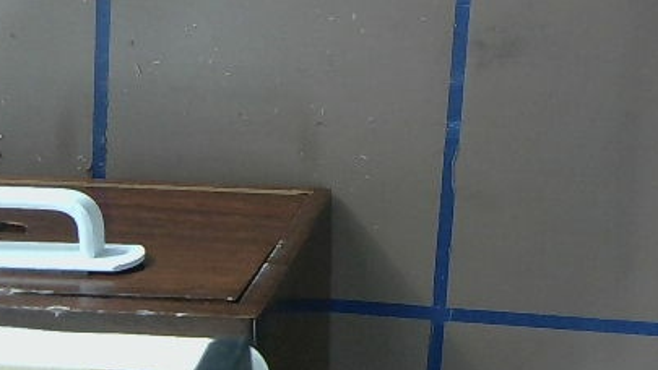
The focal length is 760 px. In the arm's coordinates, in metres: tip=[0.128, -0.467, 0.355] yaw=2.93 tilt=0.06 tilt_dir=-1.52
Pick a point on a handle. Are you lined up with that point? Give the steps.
Handle: pixel (86, 255)
Spot straight below the gripper: (452, 140)
Error right in the picture ≈ -0.187 m
Error up in the picture ≈ -0.036 m
Picture right, in the arm's axes = (cos(yaw), sin(yaw)) = (cos(2.93), sin(2.93)) = (-0.978, 0.210)
Picture up, in the arm's axes = (-sin(yaw), cos(yaw)) = (-0.210, -0.978)
Move = error right · picture right + error up · picture up = -0.187 · (-0.978, 0.210) + (-0.036) · (-0.210, -0.978) = (0.190, -0.004) m
Target = tip + move = (0.128, -0.467) + (0.190, -0.004) = (0.318, -0.471) m
Distance to move = √(0.190² + (-0.004)²) = 0.190 m
Lined up (within 0.02 m)? 0.190 ≥ 0.02, so no
